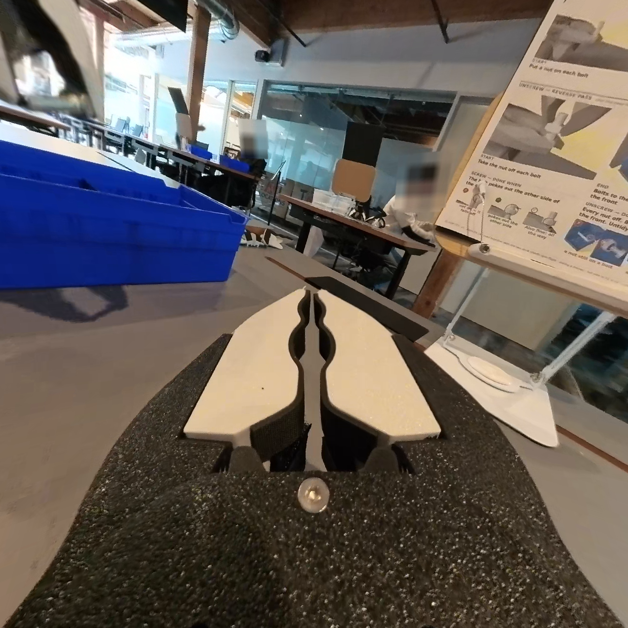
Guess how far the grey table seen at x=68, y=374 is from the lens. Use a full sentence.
The z-distance from the camera to the grey table seen at x=68, y=374 is 18.4 cm.
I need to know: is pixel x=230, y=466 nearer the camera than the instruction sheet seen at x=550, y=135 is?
Yes
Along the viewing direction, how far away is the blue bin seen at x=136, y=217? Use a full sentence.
The picture puts the blue bin seen at x=136, y=217 at a depth of 27.5 cm.
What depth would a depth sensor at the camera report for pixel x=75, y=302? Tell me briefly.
Along the camera's viewing axis, pixel x=75, y=302 is 25.5 cm out.
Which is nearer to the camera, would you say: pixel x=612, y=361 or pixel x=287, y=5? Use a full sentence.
Between pixel x=612, y=361 and pixel x=287, y=5, the lens is nearest to pixel x=612, y=361.
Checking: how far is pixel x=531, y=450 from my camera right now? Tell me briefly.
Pixel x=531, y=450 lies at roughly 27.1 cm from the camera.
